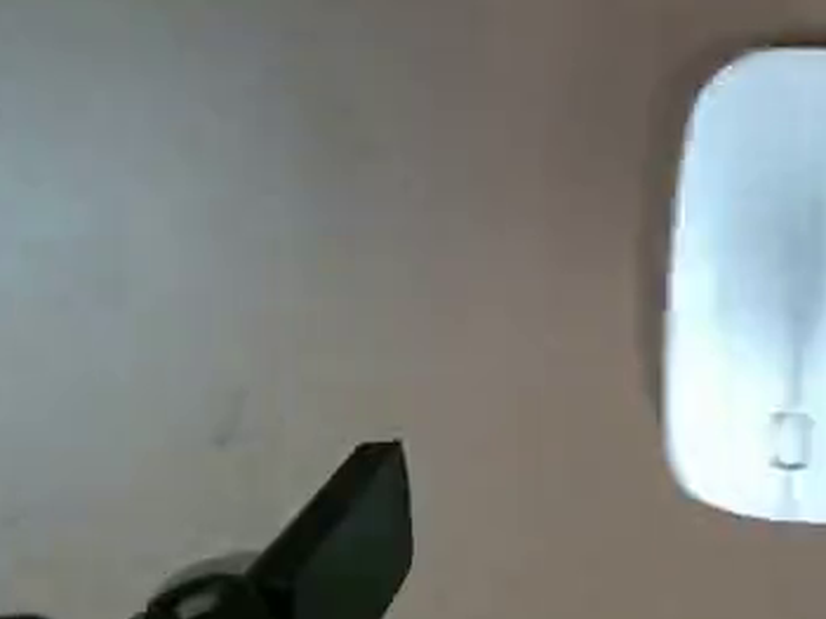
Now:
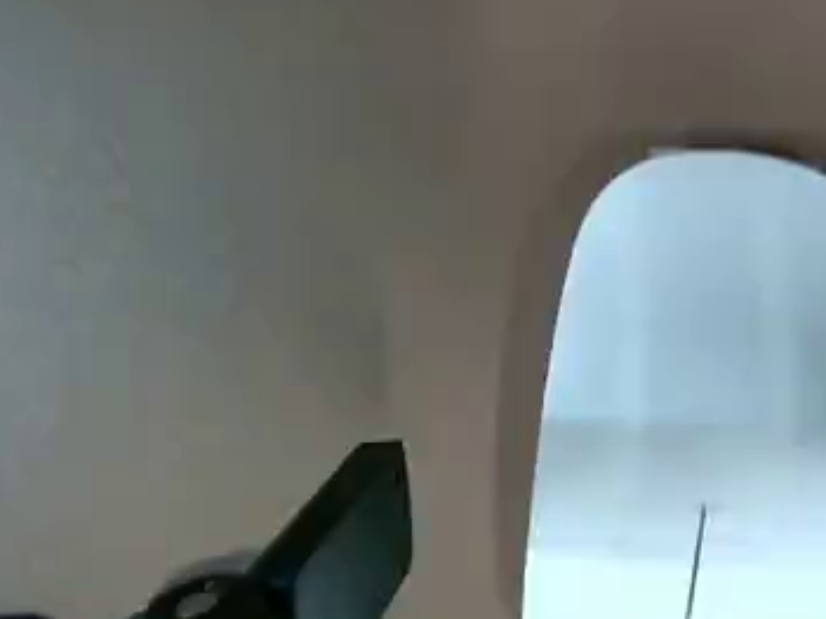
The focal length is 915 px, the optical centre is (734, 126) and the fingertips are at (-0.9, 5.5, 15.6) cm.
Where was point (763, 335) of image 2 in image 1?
out of view
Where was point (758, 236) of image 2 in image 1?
out of view
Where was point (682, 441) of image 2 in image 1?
[773, 326]
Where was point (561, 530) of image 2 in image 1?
[687, 397]
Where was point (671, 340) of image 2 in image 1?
[763, 233]
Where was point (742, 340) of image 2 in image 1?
[819, 230]
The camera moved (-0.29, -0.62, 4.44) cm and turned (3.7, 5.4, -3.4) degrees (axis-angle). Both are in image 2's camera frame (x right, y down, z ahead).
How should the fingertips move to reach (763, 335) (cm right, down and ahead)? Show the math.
Same point in image 1: out of view, so can't triangulate
Depth ≈ 15.5 cm
Right of the camera = (x - centre x) · depth / focal length = (763 - 734) · 15.5 / 915 = 0.5 cm
Down from the camera = (y - centre y) · depth / focal length = (335 - 126) · 15.5 / 915 = 3.5 cm
From the fingertips = (right, down, depth) - fingertips = (0.5, 3.5, 15.5) - (-0.9, 5.5, 15.6) = (1.4, -2.0, -0.1) cm
Would the fingertips close on that exact spot? no
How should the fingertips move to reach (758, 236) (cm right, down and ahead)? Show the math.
Same point in image 1: out of view, so can't triangulate
Depth ≈ 15.7 cm
Right of the camera = (x - centre x) · depth / focal length = (758 - 734) · 15.7 / 915 = 0.4 cm
Down from the camera = (y - centre y) · depth / focal length = (236 - 126) · 15.7 / 915 = 1.9 cm
From the fingertips = (right, down, depth) - fingertips = (0.4, 1.9, 15.7) - (-0.9, 5.5, 15.6) = (1.3, -3.6, 0.1) cm
Would the fingertips close on that exact spot? no
